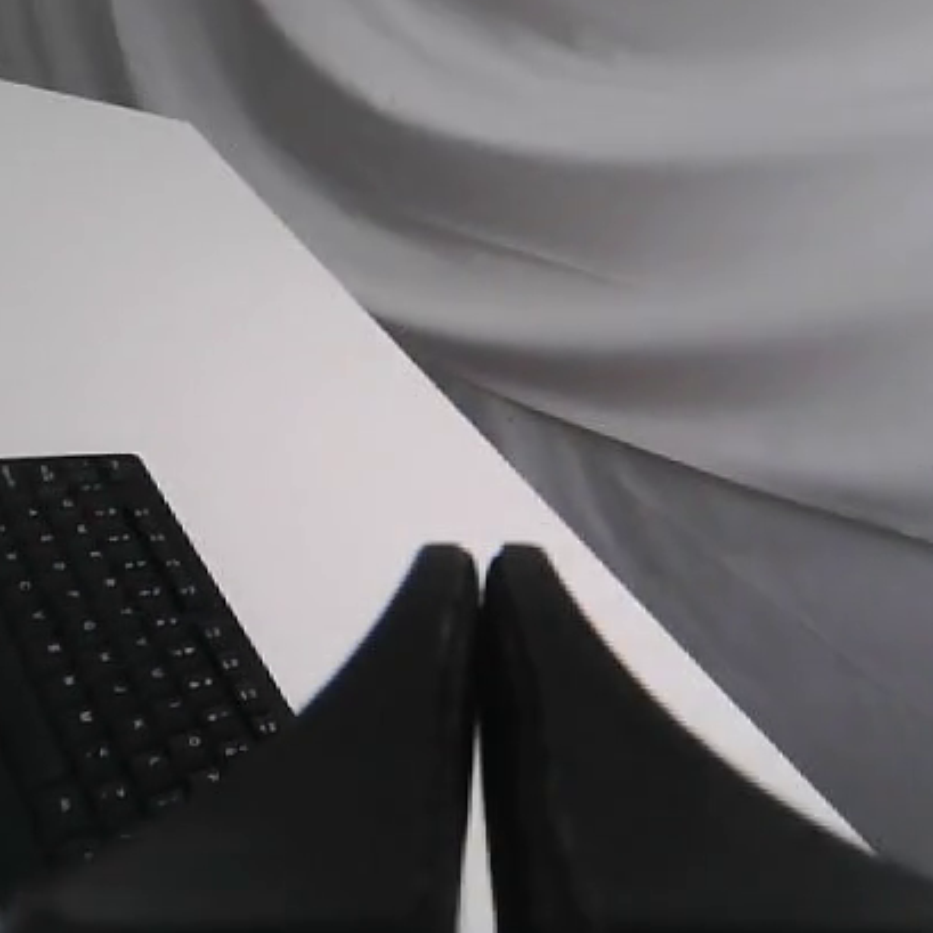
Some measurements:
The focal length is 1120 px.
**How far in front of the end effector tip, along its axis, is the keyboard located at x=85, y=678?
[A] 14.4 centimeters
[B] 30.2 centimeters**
B

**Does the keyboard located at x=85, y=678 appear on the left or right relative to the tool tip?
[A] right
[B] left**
B

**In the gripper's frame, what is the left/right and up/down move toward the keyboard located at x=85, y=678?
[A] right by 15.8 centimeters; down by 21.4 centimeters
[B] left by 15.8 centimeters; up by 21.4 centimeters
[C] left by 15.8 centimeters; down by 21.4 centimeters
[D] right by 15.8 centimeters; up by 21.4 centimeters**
C

